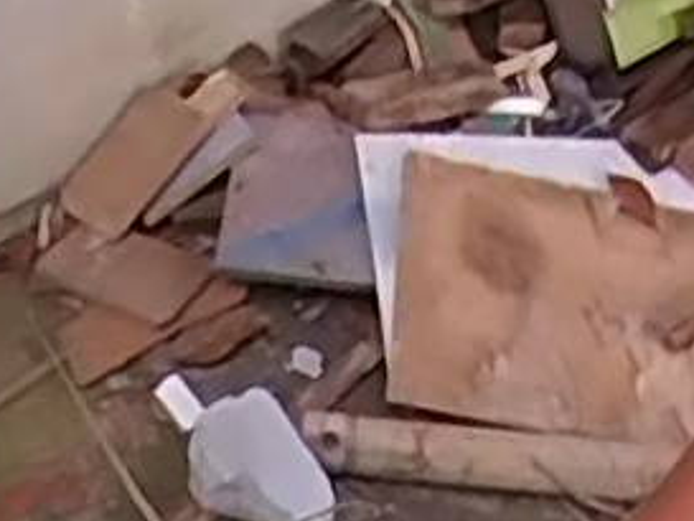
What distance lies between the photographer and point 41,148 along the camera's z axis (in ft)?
5.966

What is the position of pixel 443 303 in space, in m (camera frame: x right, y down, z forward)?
(0.105, 0.047, 1.688)

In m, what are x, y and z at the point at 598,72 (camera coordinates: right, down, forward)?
(0.327, -0.246, 2.013)

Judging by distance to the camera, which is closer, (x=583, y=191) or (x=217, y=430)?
(x=217, y=430)

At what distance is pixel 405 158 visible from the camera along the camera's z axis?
1821 millimetres

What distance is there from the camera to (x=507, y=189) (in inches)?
71.86

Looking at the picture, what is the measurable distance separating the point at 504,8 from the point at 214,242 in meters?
0.553

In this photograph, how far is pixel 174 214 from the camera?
177.7 centimetres

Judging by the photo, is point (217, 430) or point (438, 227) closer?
point (217, 430)

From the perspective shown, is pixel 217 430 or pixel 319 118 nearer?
pixel 217 430

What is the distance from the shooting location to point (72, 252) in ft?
5.738

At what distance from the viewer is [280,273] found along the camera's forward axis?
173.6 centimetres

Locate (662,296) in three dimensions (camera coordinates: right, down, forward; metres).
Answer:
(0.359, 0.040, 1.771)

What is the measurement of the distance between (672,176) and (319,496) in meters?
0.631

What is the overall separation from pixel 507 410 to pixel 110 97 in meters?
0.621

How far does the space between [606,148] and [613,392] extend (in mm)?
353

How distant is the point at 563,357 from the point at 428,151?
0.314 metres

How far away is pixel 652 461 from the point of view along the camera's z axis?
1.635 metres

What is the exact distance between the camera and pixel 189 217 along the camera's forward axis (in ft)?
5.852

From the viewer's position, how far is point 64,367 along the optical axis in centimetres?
165.1

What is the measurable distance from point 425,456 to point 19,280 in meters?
0.510
